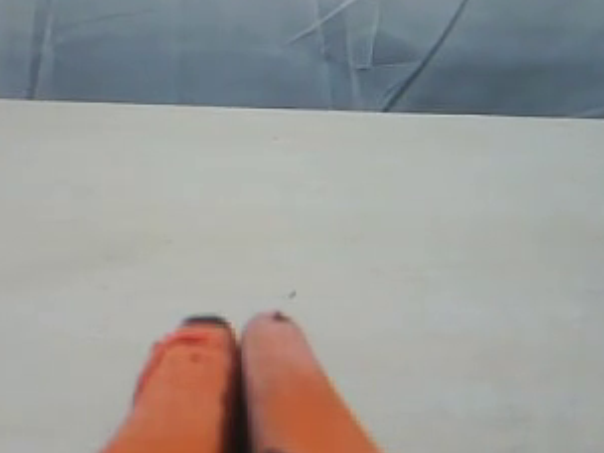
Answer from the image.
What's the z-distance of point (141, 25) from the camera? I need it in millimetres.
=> roughly 751 mm
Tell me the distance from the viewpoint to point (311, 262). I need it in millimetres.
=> roughly 536 mm
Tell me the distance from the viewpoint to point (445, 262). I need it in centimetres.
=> roughly 54.8 cm
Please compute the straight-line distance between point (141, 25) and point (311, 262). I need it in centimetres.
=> roughly 30.5 cm
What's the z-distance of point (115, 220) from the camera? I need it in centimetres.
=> roughly 55.7 cm
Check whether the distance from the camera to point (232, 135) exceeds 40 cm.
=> yes
